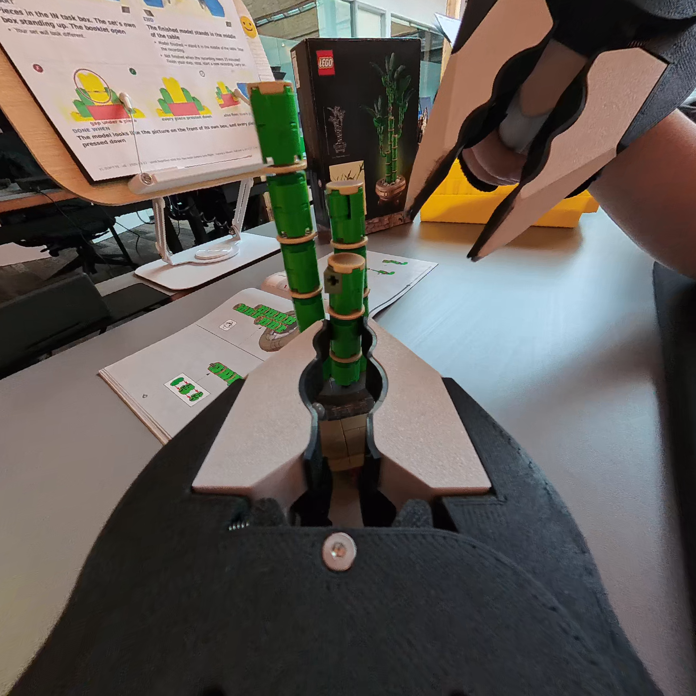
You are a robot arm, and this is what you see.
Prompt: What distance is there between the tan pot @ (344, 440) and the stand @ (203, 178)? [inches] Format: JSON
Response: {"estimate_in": 15.8}

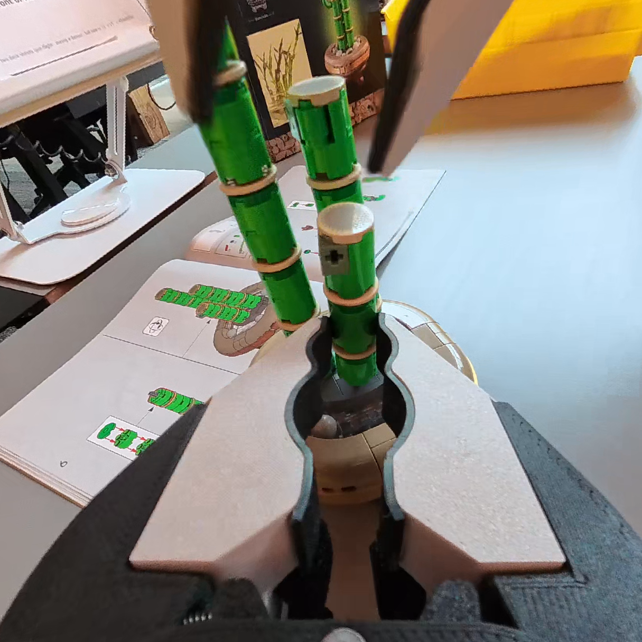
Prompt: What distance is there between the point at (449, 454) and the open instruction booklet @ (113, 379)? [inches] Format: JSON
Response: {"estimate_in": 10.5}

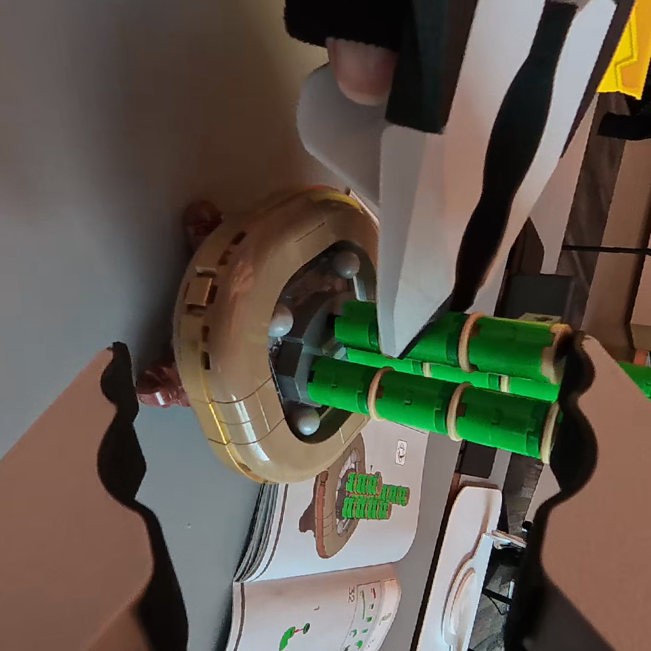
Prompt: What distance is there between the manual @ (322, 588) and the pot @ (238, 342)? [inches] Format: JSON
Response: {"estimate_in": 8.1}

